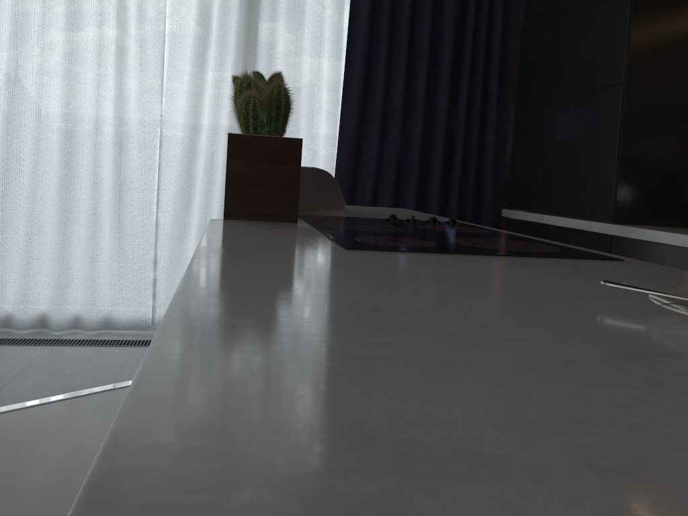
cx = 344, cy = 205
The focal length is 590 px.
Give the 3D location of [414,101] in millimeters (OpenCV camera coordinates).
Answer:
(387, -564, 3241)

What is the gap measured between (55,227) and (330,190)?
1728 millimetres

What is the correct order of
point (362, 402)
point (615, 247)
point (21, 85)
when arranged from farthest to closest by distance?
point (21, 85) → point (615, 247) → point (362, 402)

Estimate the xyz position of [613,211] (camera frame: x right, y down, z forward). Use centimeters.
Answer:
(108, 3, 239)

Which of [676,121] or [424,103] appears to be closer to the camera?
[676,121]

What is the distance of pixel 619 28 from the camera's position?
2.41m

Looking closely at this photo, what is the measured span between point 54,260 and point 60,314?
27 centimetres

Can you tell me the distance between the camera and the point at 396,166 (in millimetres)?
3210

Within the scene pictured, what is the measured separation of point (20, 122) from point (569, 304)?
2.99 meters

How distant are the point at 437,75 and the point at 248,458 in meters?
3.19

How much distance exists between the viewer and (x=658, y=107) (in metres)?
2.39

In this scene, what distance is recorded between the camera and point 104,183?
303 centimetres

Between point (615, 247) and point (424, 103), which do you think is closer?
point (615, 247)

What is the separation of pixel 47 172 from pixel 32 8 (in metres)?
0.81

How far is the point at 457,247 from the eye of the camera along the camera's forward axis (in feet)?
3.51

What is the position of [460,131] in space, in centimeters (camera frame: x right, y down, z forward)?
(64, -40, 325)

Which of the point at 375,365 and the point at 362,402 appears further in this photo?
the point at 375,365

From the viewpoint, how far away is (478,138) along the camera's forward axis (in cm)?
329

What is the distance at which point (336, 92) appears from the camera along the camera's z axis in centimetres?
316

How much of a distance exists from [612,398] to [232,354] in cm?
23

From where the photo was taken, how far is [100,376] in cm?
243

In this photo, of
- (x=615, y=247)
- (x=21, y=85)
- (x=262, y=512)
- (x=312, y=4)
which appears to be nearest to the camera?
(x=262, y=512)

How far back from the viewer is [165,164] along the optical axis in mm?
3063
